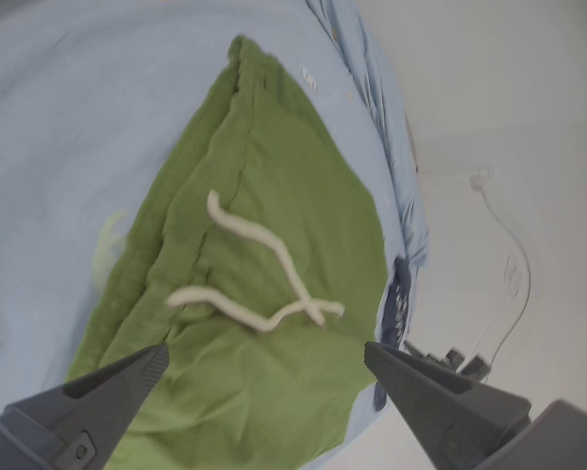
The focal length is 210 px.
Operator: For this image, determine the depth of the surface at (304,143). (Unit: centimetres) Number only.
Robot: 23.6
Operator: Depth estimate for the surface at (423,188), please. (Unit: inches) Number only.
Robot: 56.4
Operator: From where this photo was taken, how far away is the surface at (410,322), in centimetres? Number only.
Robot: 103.4
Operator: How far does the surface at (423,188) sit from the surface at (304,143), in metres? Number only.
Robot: 1.540
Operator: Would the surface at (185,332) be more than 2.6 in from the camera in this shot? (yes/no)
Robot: Yes
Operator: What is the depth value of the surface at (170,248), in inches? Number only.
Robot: 4.0
